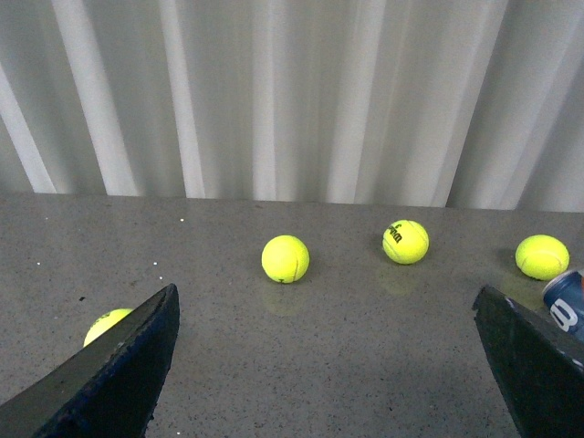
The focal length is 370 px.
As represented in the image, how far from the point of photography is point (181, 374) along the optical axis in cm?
39.2

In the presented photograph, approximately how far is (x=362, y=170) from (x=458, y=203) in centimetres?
23.4

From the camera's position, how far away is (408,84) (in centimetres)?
63.1

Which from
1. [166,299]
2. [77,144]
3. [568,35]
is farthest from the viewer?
[77,144]

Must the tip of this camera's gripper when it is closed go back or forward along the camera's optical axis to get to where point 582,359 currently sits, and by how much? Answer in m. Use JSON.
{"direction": "back", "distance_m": 0.031}

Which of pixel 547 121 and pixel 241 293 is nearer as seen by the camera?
pixel 241 293

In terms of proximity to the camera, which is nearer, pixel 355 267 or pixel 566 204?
pixel 355 267

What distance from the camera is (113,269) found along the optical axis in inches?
21.04

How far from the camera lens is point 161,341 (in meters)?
0.09

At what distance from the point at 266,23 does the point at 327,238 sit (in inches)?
13.99

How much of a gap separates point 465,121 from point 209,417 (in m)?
0.61

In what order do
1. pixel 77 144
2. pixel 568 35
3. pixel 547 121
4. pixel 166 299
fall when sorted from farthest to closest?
pixel 77 144 → pixel 547 121 → pixel 568 35 → pixel 166 299

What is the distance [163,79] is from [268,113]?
0.19m

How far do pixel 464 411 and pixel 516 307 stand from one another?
1.151 feet

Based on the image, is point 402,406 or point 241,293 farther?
point 241,293

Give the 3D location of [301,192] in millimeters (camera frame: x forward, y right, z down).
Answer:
(740, 20, -63)

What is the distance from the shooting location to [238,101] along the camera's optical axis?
643 mm

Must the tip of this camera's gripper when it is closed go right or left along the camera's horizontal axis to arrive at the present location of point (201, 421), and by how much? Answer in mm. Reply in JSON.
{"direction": "left", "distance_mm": 96}

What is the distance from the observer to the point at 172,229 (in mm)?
634

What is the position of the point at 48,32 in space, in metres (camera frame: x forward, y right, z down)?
(0.580, -0.390, -0.308)

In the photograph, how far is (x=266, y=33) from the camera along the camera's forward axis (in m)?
0.56

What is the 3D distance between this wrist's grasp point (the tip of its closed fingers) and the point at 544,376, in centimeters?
5.2

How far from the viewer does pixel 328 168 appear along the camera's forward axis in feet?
2.33

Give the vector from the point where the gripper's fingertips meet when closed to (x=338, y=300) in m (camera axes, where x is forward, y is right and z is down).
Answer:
(0.397, 0.056, 0.083)

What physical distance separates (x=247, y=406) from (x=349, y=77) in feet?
1.70

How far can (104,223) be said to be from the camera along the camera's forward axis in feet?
2.11

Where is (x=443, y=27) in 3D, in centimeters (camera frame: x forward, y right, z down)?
(57.5, 24.2, -31.3)
